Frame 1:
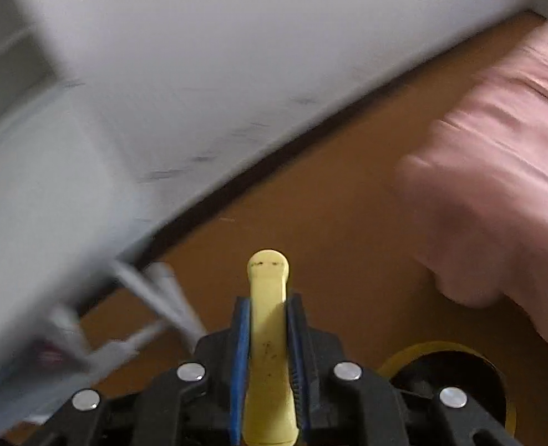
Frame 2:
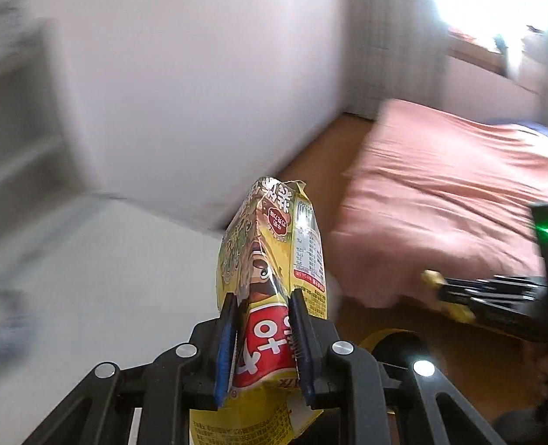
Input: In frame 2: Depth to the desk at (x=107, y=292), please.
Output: I'd estimate 24.7 cm.
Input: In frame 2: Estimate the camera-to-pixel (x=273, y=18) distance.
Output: Roughly 106.9 cm from the viewpoint.
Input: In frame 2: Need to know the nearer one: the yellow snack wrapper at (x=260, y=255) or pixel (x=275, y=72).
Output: The yellow snack wrapper at (x=260, y=255) is closer to the camera.
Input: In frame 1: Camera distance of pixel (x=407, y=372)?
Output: 50.9 cm, roughly.
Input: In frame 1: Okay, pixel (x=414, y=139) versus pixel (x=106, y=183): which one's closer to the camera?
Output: The nearer one is pixel (x=106, y=183).
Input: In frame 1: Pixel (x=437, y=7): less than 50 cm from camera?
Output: no
